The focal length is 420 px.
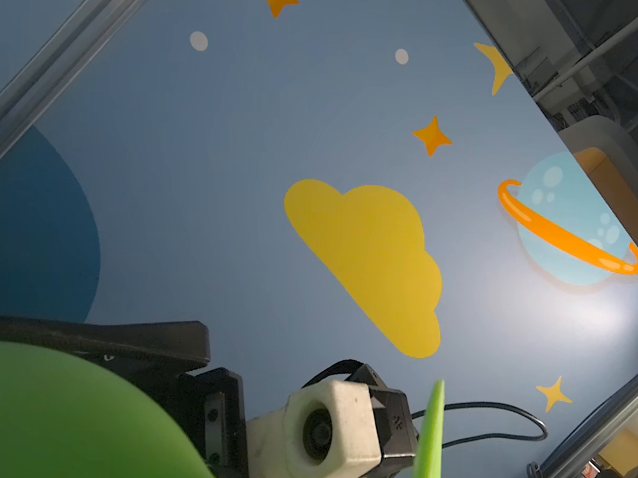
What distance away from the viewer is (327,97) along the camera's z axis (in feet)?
2.324

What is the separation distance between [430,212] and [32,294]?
644 mm

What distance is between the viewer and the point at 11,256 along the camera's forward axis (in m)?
0.757

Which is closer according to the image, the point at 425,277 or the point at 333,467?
the point at 333,467

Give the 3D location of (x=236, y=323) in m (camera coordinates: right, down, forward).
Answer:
(-0.132, 0.138, 0.735)

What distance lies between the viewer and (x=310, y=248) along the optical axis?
2.363 feet

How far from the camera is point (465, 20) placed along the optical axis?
2.250 ft

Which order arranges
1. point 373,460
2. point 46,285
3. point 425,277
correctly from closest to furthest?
point 373,460 < point 425,277 < point 46,285

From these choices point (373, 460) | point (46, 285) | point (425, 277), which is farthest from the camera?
point (46, 285)

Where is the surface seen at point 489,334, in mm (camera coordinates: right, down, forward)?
(308, 162, 701)

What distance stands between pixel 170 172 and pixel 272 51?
234 mm

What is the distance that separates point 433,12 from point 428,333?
1.580 ft

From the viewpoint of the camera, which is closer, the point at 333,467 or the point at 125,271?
the point at 333,467

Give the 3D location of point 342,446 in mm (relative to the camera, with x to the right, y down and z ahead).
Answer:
(9, 69, 143)

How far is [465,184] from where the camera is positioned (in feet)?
2.280

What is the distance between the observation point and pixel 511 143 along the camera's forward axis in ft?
2.252

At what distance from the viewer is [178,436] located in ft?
0.367

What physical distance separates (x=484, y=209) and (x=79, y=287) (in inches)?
26.29

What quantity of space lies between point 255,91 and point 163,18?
5.96 inches

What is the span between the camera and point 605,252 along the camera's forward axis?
2.229 feet

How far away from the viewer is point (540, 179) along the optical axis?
2.246 ft

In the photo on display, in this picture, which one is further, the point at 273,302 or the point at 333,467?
the point at 273,302

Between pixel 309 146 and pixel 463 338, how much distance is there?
1.318 ft
